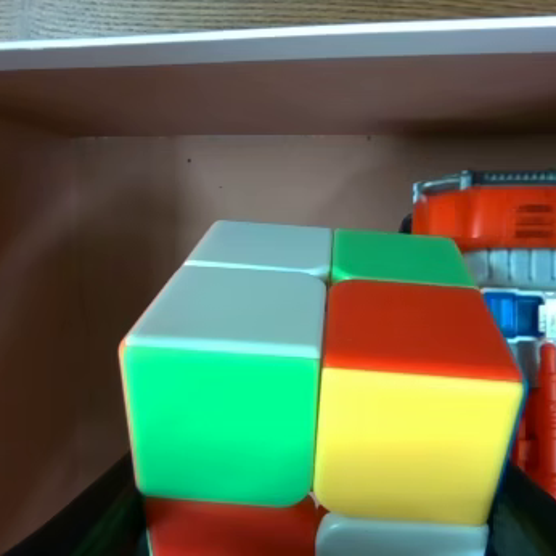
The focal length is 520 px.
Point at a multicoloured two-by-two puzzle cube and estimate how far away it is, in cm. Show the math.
Position in the image: (323, 380)
Endpoints: (124, 388), (523, 388)
Size in pixels = 523 − 124 = 399 px
Real size ≈ 5.0 cm
Depth = focal length × real size / size in pixels = 520 × 5.0 / 399 = 6.5 cm
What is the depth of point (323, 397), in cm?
6.5
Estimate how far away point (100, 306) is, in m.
0.20
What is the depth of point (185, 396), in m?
0.07
